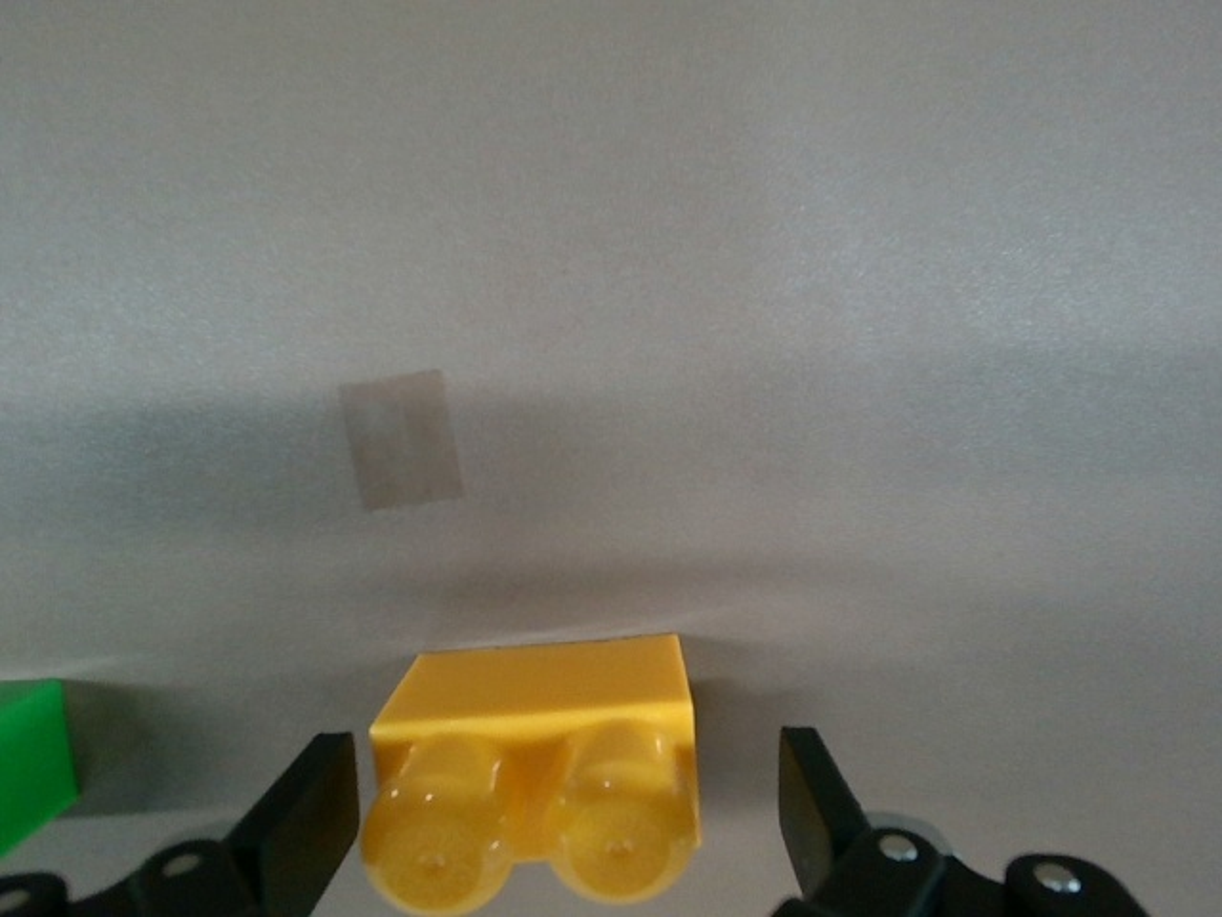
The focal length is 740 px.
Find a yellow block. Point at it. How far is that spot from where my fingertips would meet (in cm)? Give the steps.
Where the fingertips would meet: pixel (570, 746), depth ≈ 16.4 cm
Yellow block: pixel (520, 753), depth ≈ 14.5 cm
Ahead = object depth − fingertip depth = 14.5 − 16.4 = -1.9 cm
Right of the fingertips ≈ -0.9 cm
Down from the fingertips ≈ -0.6 cm
Distance = √(ahead² + right² + down²) = √((-1.9)² + (-0.9)² + (-0.6)²) = 2.2 cm
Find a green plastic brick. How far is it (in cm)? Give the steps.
Position in the image: (35, 753)
Edges: (39, 682), (39, 826)
Span in pixels = 826 − 682 = 144 px
Physical span ≈ 3.2 cm
Distance = focal length × physical span / span in pixels = 740 × 3.2 / 144 = 16.4 cm
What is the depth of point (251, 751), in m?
0.181
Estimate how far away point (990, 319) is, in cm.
17.0
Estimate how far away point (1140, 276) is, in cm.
17.0
